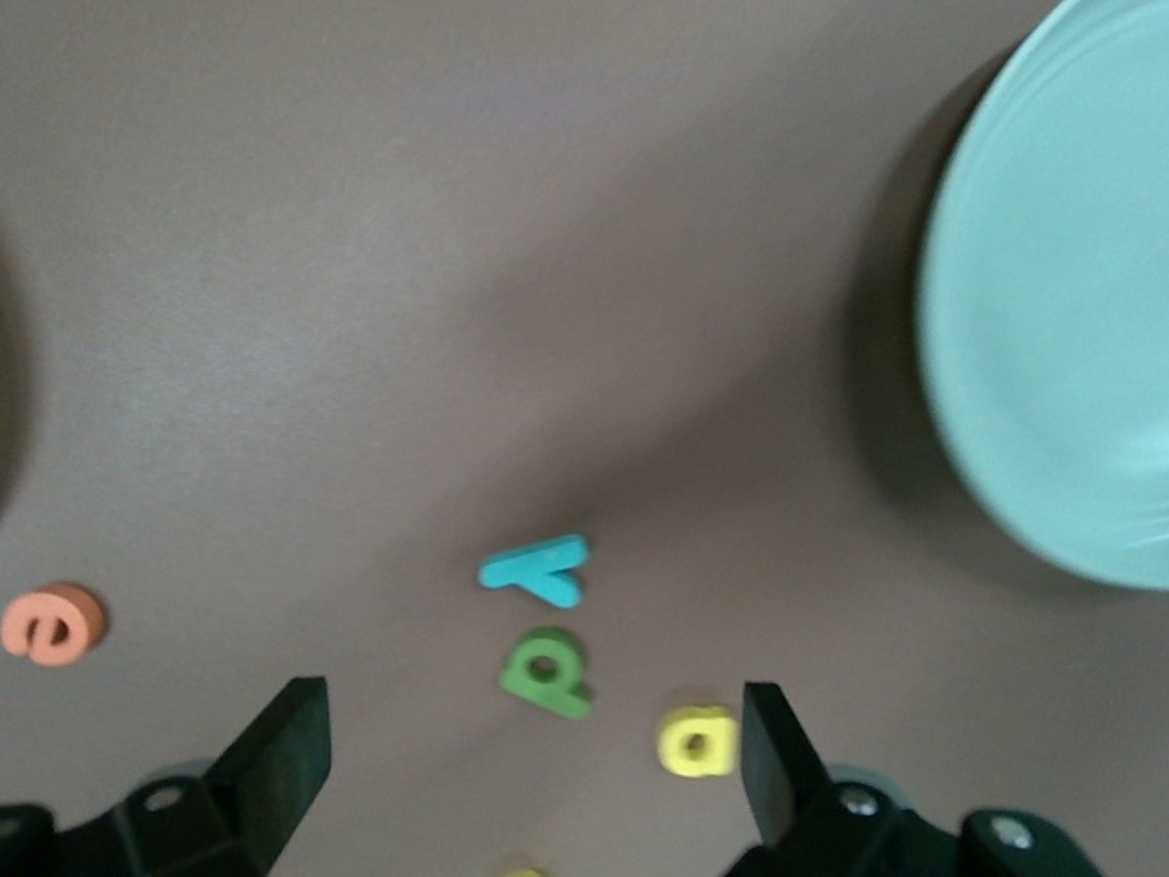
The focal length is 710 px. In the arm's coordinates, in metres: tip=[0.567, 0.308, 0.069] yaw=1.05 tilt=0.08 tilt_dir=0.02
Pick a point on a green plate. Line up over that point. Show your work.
Green plate: pixel (1069, 309)
Spot straight below the gripper: (544, 578)
Gap right in the image ≈ 0.174 m
Gap up in the image ≈ 0.087 m
Image right, in the arm's axes = (cos(yaw), sin(yaw)) = (cos(1.05), sin(1.05)) = (0.498, 0.867)
Image up, in the arm's axes = (-sin(yaw), cos(yaw)) = (-0.867, 0.498)
Move = gap right · image right + gap up · image up = 0.174 · (0.498, 0.867) + 0.087 · (-0.867, 0.498) = (0.011, 0.194) m
Target = tip + move = (0.567, 0.308) + (0.011, 0.194) = (0.578, 0.502) m
Distance to move = √(0.011² + 0.194²) = 0.194 m
Already lined up (within 0.02 m)? 0.194 ≥ 0.02, so no
